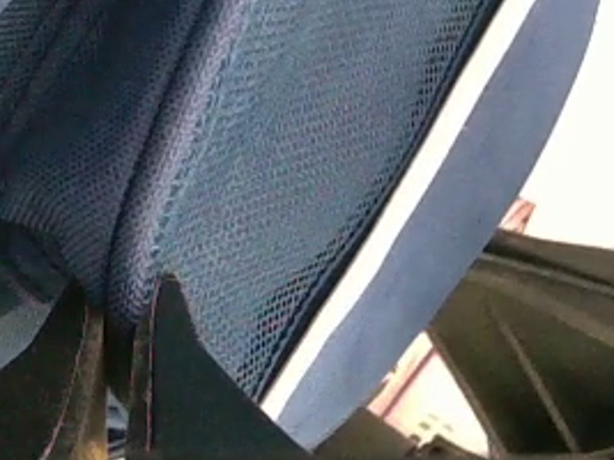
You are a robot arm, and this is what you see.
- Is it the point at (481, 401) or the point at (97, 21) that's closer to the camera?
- The point at (97, 21)
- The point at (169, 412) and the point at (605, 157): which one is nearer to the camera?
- The point at (169, 412)
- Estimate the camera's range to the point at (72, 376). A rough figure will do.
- 10 centimetres
